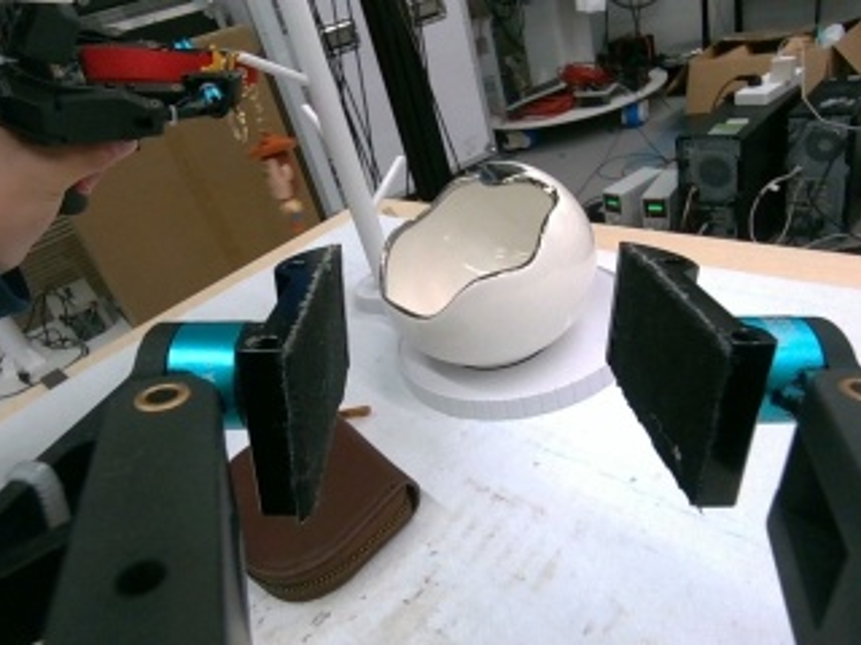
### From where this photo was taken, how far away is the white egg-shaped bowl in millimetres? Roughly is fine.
about 310 mm

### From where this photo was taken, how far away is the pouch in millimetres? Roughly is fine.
about 265 mm

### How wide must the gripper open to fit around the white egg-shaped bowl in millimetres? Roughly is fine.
about 123 mm

